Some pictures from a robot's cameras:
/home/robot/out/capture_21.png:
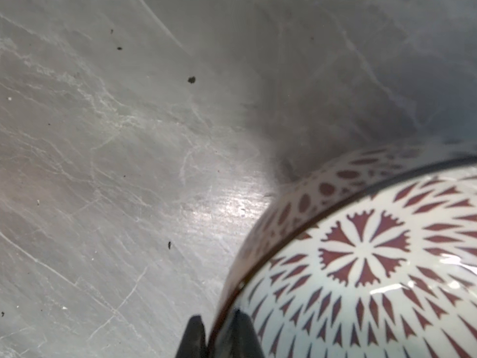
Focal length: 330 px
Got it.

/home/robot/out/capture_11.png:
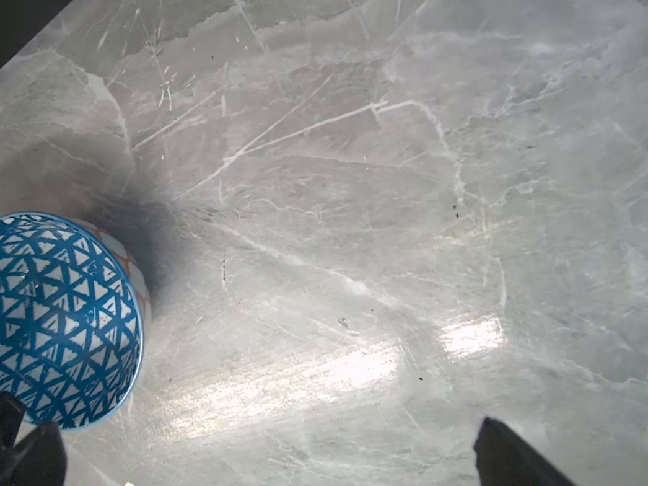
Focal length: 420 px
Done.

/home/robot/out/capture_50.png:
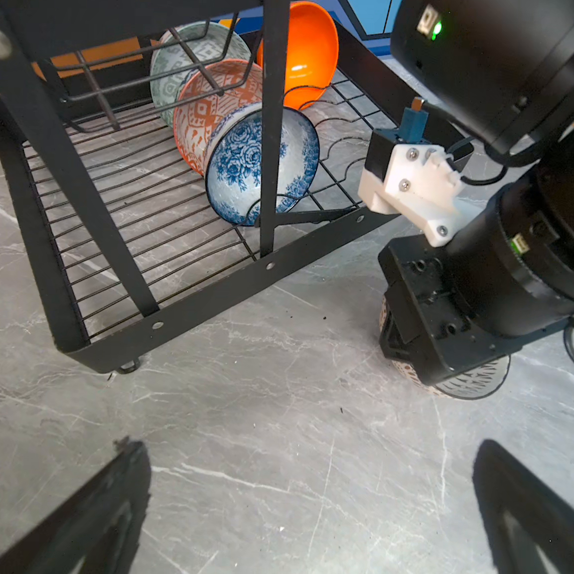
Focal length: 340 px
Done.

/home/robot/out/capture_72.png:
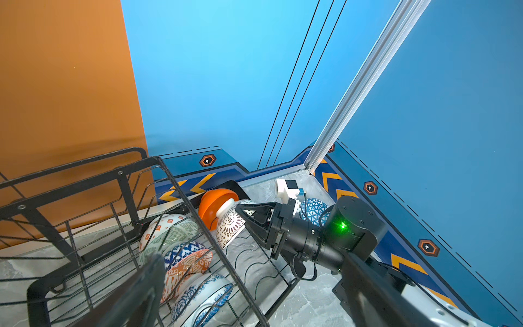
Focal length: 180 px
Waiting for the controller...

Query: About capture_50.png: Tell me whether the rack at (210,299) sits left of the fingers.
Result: Yep
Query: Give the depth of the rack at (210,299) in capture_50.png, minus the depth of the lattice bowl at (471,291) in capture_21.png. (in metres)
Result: 0.147 m
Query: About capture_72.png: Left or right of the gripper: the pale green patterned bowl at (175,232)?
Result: Left
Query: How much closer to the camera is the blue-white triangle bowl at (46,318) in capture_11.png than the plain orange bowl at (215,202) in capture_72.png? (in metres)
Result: 0.151 m
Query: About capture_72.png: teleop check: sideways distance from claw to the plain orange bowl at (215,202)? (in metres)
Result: Left: 0.088 m
